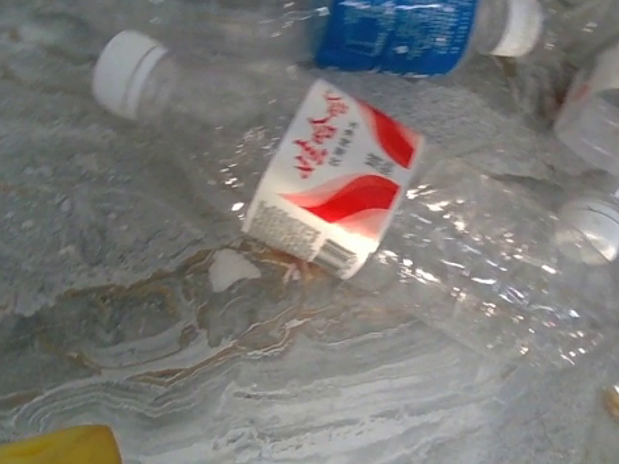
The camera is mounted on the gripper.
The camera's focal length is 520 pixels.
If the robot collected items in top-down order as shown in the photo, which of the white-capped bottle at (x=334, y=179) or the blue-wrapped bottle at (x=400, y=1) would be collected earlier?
The blue-wrapped bottle.
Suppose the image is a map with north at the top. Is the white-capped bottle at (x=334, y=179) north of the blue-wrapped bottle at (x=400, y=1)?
No.
